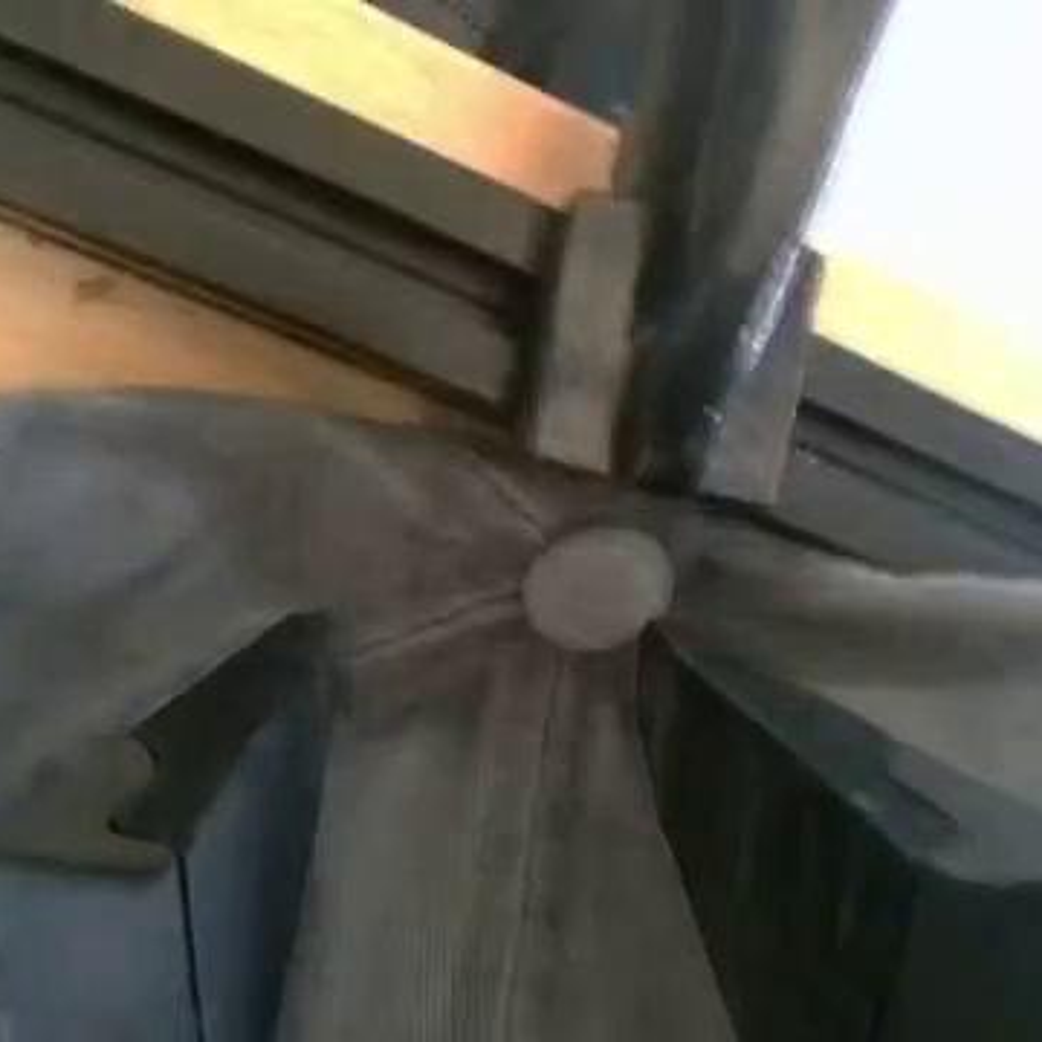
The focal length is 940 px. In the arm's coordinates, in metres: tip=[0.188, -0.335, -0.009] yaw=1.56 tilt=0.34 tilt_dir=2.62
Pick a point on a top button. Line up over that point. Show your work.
Top button: at (594, 583)
Where the gripper would land: (478, 666)
Offset right in the image: about 0.015 m
Offset up in the image: about 0.010 m
Image right, in the arm's axes = (cos(yaw), sin(yaw)) = (cos(1.56), sin(1.56)) = (0.011, 1.000)
Image up, in the arm's axes = (-sin(yaw), cos(yaw)) = (-1.000, 0.011)
Move = offset right * image right + offset up * image up = 0.015 * (0.011, 1.000) + 0.010 * (-1.000, 0.011) = (-0.010, 0.015) m
Goal = tip + move = (0.188, -0.335) + (-0.010, 0.015) = (0.178, -0.320) m
Distance to move = sqrt((-0.010)^2 + 0.015^2) = 0.018 m
Already lined up (within 0.02 m)? 0.018 < 0.02, so yes
